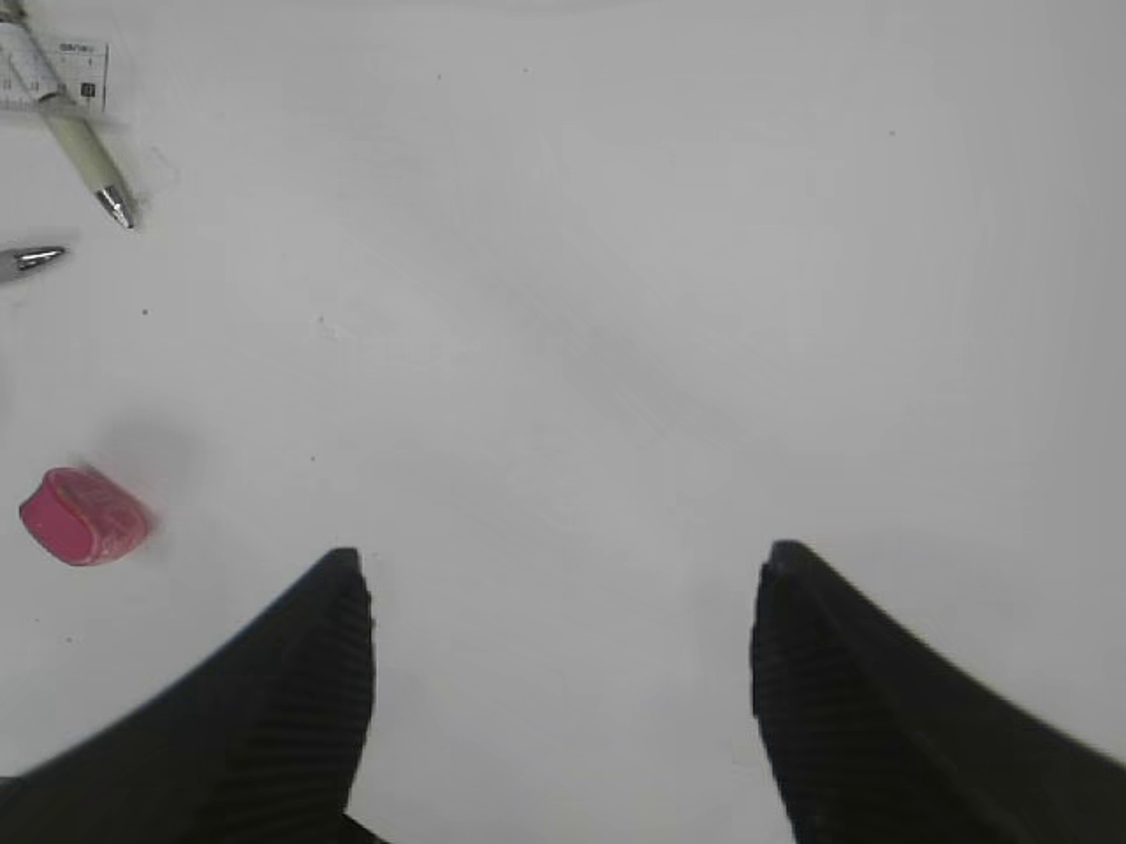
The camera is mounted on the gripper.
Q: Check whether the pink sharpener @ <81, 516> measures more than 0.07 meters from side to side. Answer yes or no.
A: no
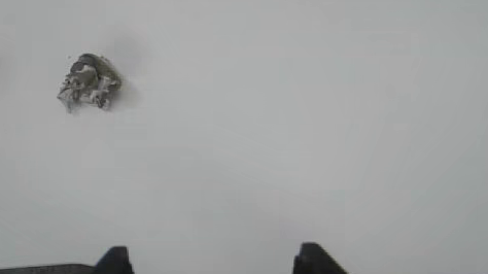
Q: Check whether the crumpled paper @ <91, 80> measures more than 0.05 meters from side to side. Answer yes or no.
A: no
